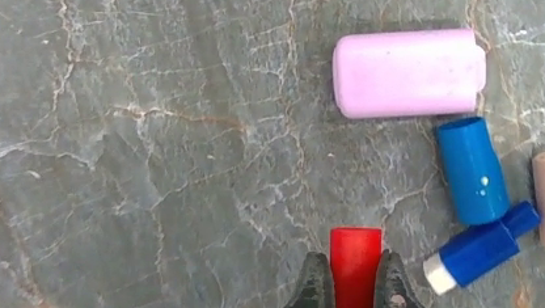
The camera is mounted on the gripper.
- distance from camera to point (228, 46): 18 cm
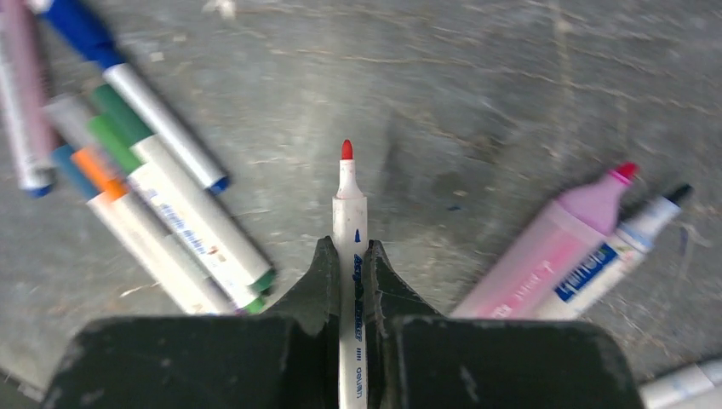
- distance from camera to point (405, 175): 16 cm
